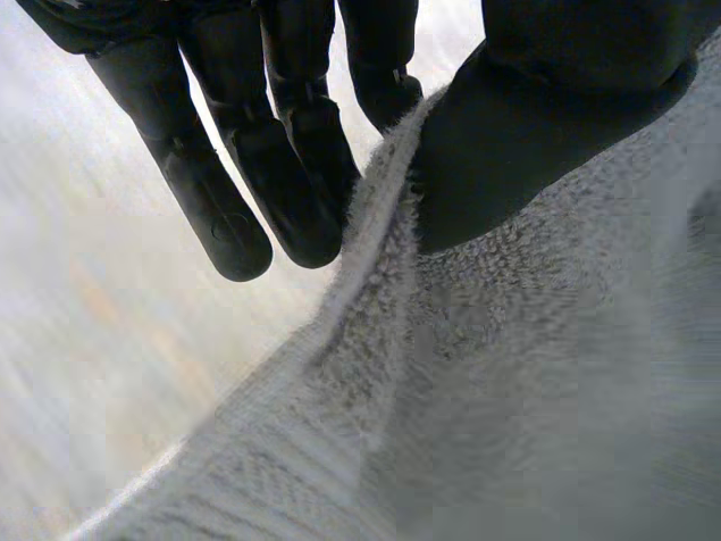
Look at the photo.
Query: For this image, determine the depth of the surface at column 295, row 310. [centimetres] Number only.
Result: 57.3
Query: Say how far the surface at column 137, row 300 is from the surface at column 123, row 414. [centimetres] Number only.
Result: 13.7
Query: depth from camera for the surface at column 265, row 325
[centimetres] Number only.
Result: 56.2
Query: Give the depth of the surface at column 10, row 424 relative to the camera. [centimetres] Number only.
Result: 49.7
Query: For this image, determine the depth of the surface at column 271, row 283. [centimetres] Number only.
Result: 58.3
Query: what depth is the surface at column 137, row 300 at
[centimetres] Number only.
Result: 55.9
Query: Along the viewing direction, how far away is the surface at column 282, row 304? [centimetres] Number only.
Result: 57.4
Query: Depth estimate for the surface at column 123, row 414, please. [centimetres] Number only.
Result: 51.0
